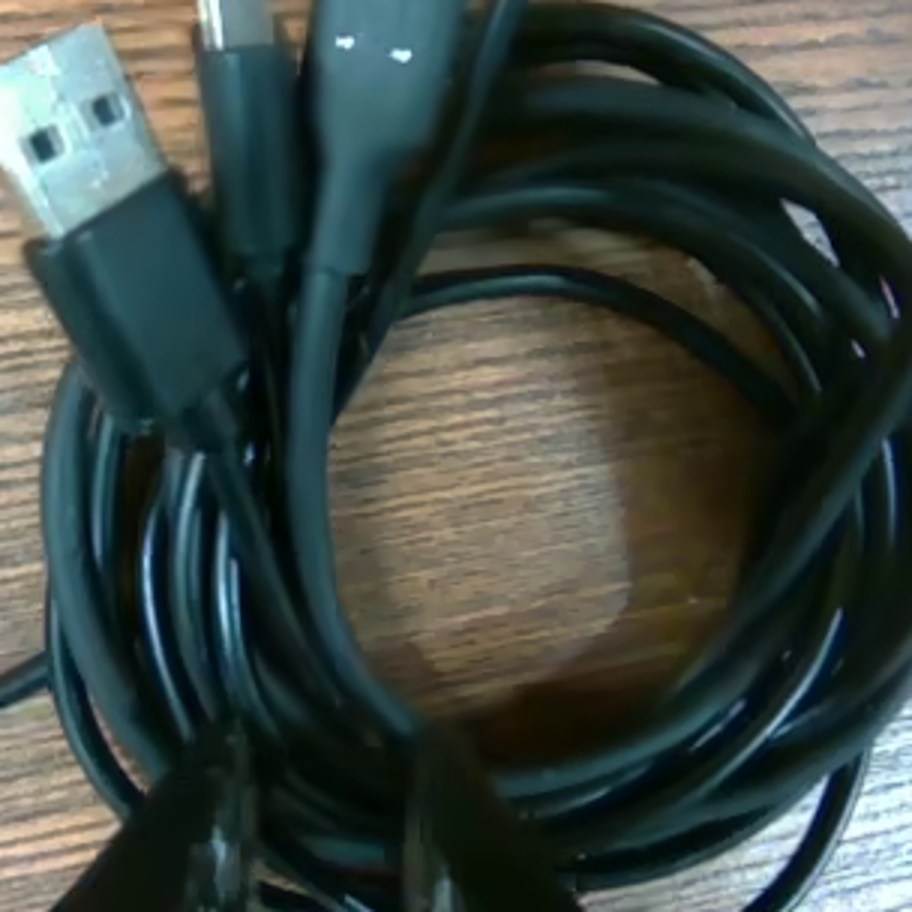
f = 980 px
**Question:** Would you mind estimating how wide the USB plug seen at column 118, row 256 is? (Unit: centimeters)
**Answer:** around 1.3 centimeters

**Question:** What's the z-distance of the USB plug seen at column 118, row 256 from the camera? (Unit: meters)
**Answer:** around 0.075 meters

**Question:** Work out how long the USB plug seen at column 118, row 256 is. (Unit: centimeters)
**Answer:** around 3.5 centimeters

